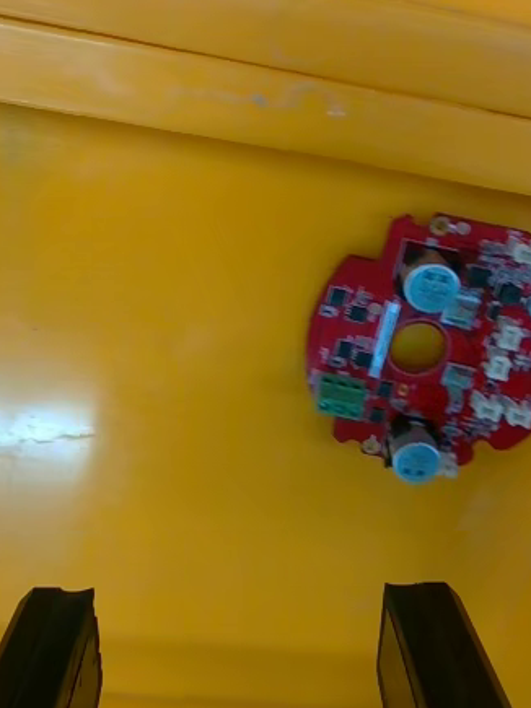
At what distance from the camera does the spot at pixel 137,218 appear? 0.194 m
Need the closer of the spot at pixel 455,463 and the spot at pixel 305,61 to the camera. The spot at pixel 305,61
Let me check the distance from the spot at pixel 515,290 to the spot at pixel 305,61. 0.114 m
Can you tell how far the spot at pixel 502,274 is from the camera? 0.200 m
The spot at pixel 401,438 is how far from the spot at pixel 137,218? 0.112 m
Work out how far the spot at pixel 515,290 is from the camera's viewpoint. 0.200 m
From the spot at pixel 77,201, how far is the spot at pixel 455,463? 0.155 m
